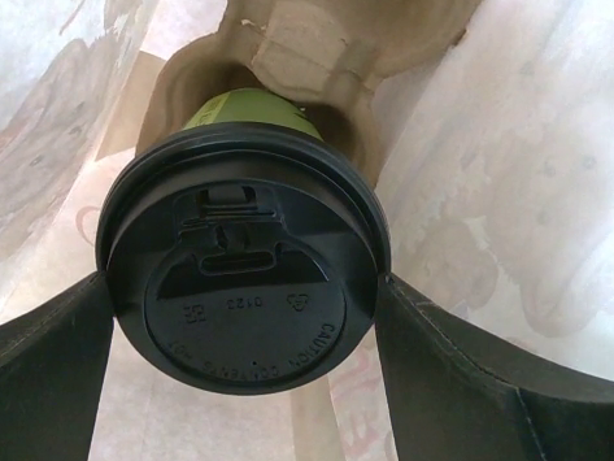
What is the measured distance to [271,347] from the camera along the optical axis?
5.72 inches

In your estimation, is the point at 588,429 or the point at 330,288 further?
the point at 330,288

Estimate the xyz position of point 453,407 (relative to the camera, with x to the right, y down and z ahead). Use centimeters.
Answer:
(2.5, 3.0, 8.8)

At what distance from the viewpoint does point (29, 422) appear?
0.288ft

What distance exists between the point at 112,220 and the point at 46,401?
5.5cm

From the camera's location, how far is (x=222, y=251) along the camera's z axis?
0.133 metres

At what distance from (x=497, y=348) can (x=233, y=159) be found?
7.7cm

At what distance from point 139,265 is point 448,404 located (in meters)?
0.083

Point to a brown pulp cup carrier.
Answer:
(305, 35)

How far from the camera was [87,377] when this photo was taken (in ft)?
0.381

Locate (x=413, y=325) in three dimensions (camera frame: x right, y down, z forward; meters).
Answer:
(0.022, 0.020, 0.110)

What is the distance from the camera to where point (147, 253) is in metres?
0.131

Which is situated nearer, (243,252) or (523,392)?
(523,392)

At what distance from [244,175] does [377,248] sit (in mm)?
43

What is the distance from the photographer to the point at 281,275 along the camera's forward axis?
0.137 meters

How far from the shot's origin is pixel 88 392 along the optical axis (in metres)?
0.118

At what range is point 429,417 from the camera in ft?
0.333

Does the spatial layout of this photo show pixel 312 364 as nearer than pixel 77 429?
No

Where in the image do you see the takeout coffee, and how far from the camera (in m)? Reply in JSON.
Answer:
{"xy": [247, 281], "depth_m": 0.137}
